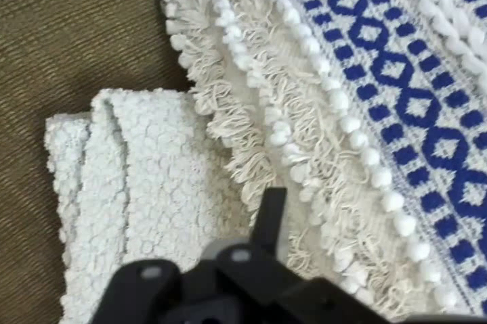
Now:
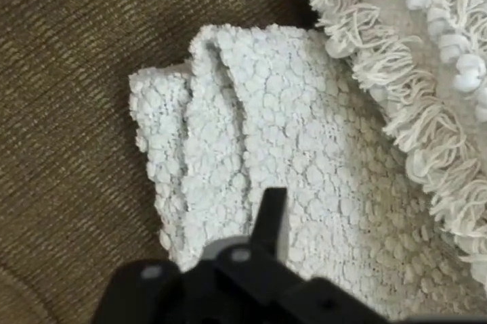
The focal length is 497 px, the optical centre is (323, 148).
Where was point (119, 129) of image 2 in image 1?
[36, 155]
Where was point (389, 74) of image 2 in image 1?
[232, 130]
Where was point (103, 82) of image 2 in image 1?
[27, 121]
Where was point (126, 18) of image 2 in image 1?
[48, 78]
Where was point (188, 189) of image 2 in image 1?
[81, 200]
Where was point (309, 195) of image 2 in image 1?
[174, 209]
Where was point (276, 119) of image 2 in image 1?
[153, 155]
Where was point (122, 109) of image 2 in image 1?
[40, 141]
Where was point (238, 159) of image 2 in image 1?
[122, 181]
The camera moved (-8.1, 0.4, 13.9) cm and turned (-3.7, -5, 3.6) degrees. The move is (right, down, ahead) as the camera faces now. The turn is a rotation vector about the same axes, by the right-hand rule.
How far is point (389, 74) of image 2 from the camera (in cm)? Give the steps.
Match in image 1: (232, 130)
Lens distortion: small
Corrected for the turn = (232, 130) rotated by (3.7, 5, -3.6) degrees = (274, 103)
Shift in x = 274 - 389 = -115 px
Pixels from centre = 274 - 323 = -49 px
Depth = (focal length * move right - pixels from centre * move ahead) / shift = (497 * (-8.1) - (-49) * 13.9) / (-115) = (-4025.7 - (-681.1)) / (-115) = -3344.6 / (-115) = 29.1 cm
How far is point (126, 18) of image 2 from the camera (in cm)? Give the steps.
Match in image 1: (48, 78)
Lens distortion: small
Corrected for the turn = (48, 78) rotated by (3.7, 5, -3.6) degrees = (95, 64)
Shift in y = 64 - 18 = 46 px
Pixels from centre = 64 - 148 = -84 px
Depth = (focal length * move down - pixels from centre * move ahead) / shift = (497 * 0.4 - (-84) * 13.9) / 46 = (198.8 - (-1167.6)) / 46 = 1366.4 / 46 = 29.7 cm
